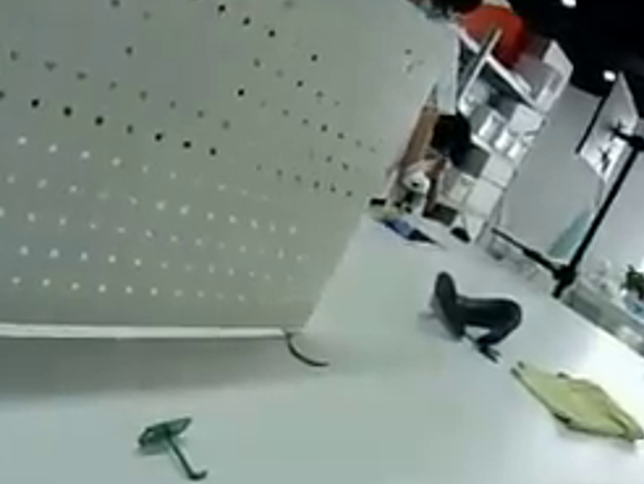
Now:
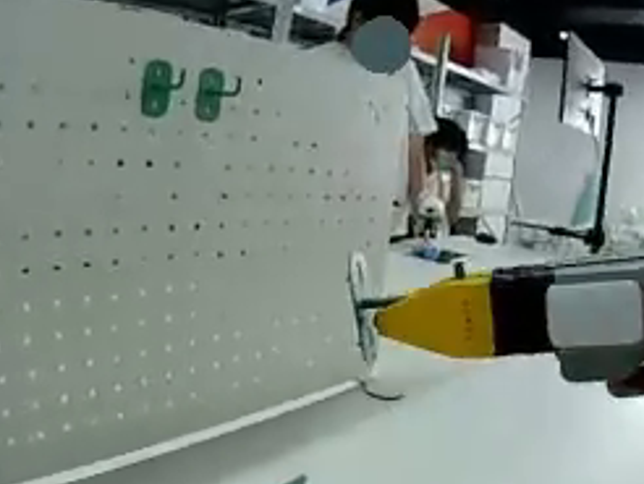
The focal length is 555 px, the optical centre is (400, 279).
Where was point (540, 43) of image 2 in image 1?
[583, 74]
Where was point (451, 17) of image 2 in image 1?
[508, 16]
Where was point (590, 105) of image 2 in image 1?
[610, 149]
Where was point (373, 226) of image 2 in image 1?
[358, 177]
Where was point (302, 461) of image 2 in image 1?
[194, 401]
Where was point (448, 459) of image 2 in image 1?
[349, 454]
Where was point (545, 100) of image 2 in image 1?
[568, 129]
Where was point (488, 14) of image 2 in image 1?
[544, 27]
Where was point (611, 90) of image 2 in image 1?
[636, 142]
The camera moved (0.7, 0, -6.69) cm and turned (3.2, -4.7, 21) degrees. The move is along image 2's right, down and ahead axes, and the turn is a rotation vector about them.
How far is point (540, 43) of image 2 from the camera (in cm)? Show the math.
In image 1: (583, 74)
Lens distortion: too large to triangulate
Estimated depth ≈ 544.3 cm
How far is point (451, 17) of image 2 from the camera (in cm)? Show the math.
In image 1: (508, 16)
Lens distortion: too large to triangulate
Estimated depth ≈ 452.2 cm
